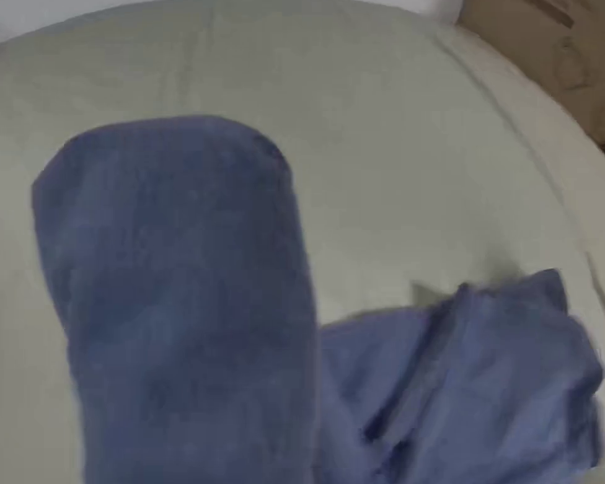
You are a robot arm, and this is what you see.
* **point (251, 39)/point (335, 418) farther from lens:** point (251, 39)
* **point (343, 114)/point (328, 192) farther from lens:** point (343, 114)
* **point (353, 41)/point (414, 328) farther from lens:** point (353, 41)
* **spatial distance point (335, 418) to point (414, 328):** 82 millimeters
